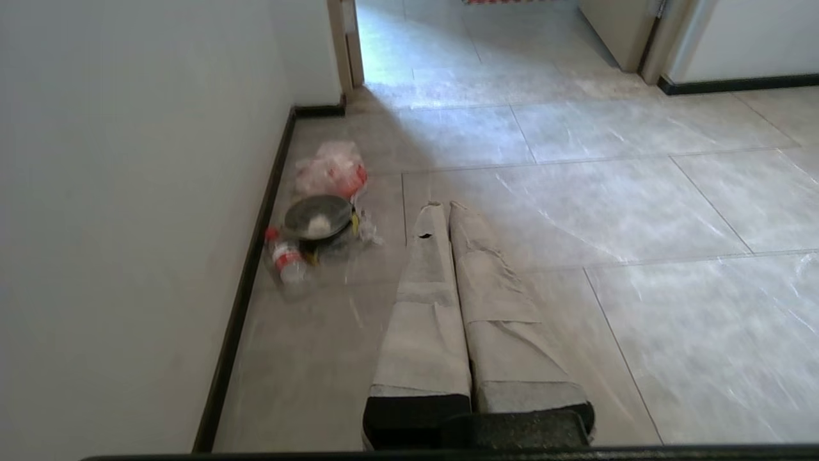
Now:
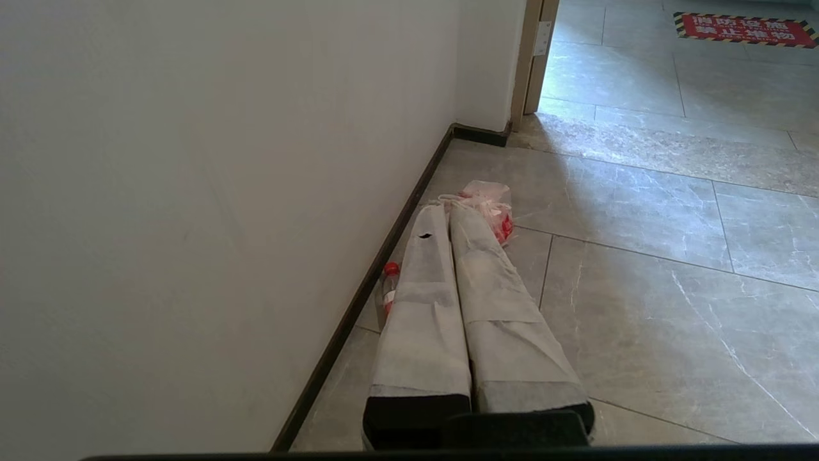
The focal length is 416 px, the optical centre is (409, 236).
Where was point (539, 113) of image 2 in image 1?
[366, 83]
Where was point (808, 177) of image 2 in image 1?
[570, 88]
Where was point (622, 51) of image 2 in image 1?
[423, 22]
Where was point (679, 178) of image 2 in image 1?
[486, 108]
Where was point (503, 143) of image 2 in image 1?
[342, 114]
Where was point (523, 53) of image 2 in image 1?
[335, 31]
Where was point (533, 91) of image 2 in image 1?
[355, 65]
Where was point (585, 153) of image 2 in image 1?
[412, 107]
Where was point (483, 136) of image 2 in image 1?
[323, 111]
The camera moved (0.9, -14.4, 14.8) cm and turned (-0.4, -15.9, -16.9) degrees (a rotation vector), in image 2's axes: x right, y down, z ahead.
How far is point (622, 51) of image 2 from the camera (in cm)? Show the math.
In image 1: (423, 22)
Lens distortion: small
Without the rotation = (423, 22) rotated by (0.4, 15.9, 16.9) degrees = (610, 35)
Shift in y = 35 - 51 = -16 px
Pixels from centre = 35 - 236 = -201 px
Depth = (focal length × move down - pixels from centre × move ahead) / shift = (416 × (-14.4) - (-201) × 14.8) / (-16) = (-5990.4 - (-2974.8)) / (-16) = -3015.6 / (-16) = 188.5 cm
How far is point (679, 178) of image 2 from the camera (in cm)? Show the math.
In image 1: (486, 108)
Lens distortion: small
Without the rotation = (486, 108) rotated by (0.4, 15.9, 16.9) degrees = (654, 140)
Shift in y = 140 - 178 = -38 px
Pixels from centre = 140 - 236 = -96 px
Depth = (focal length × move down - pixels from centre × move ahead) / shift = (416 × (-14.4) - (-96) × 14.8) / (-38) = (-5990.4 - (-1420.8)) / (-38) = -4569.6 / (-38) = 120.3 cm
